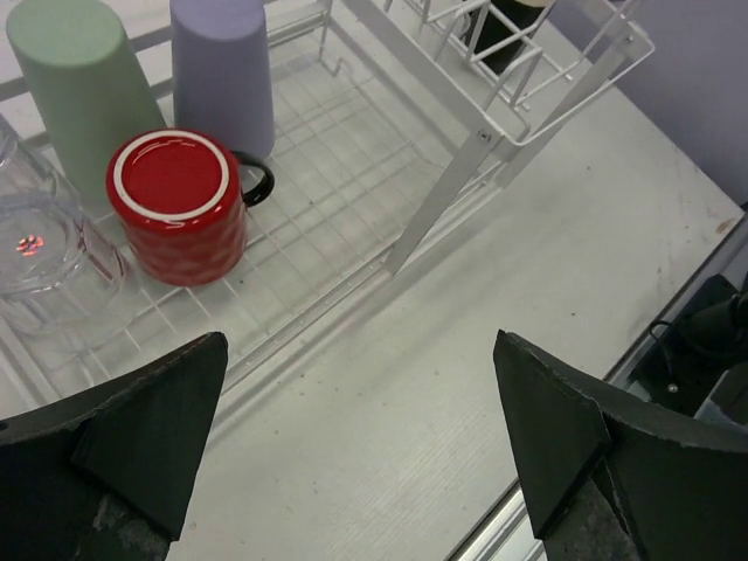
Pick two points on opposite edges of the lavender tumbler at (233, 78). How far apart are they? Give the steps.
Real size ≈ 6.8 cm
Opposite edges: (174, 81), (269, 77)
Size in the image = √((269 − 174)² + (81 − 77)²) = 95 px
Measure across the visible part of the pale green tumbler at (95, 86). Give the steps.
Real size ≈ 6.7 cm
Opposite edges: (39, 110), (141, 68)
Size in the image = √((141 − 39)² + (110 − 68)²) = 110 px
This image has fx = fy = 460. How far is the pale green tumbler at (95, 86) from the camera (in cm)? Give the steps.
Distance from the camera = focal length × real size ÷ size in the image = 460 × 6.7 ÷ 110 = 28.0 cm
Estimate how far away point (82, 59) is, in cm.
26.0
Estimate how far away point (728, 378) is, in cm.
49.4
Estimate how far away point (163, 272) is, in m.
0.331
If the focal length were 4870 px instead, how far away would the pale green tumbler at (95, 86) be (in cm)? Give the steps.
Distance from the camera = focal length × real size ÷ size in the image = 4870 × 6.7 ÷ 110 = 296.6 cm
